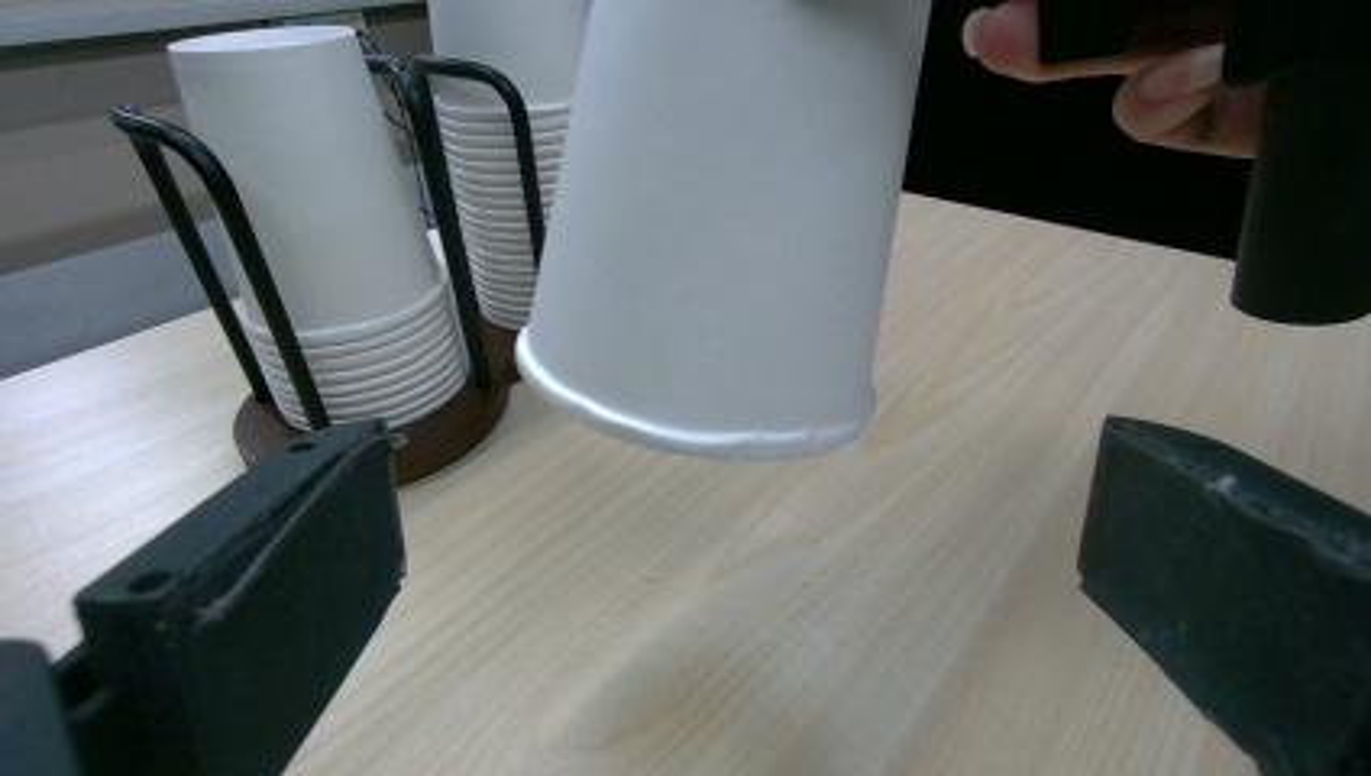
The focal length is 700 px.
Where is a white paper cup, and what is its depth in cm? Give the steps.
Pixel: (696, 344)
Endpoints: (556, 191), (889, 238)
Size in the image = √((889 - 556)² + (238 - 191)²) = 336 px
Actual size ≈ 5.9 cm
Depth = focal length · actual size / size in the image = 700 · 5.9 / 336 = 12.3 cm
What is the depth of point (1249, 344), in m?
0.323
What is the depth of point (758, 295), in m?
0.113
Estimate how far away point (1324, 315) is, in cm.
14.1
